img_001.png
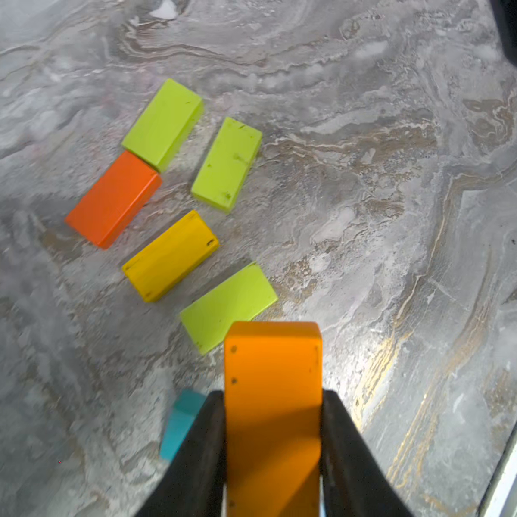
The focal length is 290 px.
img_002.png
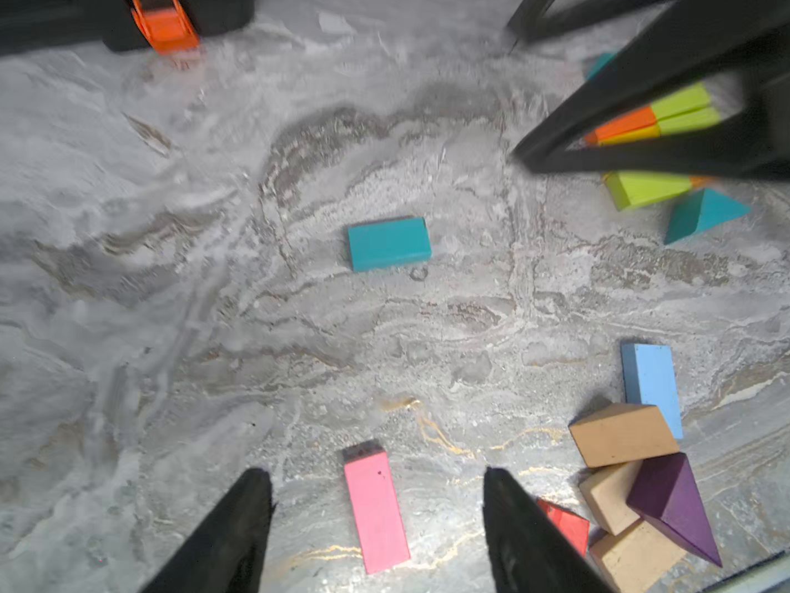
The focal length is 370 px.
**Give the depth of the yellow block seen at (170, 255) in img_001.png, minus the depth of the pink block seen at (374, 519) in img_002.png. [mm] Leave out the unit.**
-44

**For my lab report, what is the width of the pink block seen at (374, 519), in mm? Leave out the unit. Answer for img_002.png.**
29

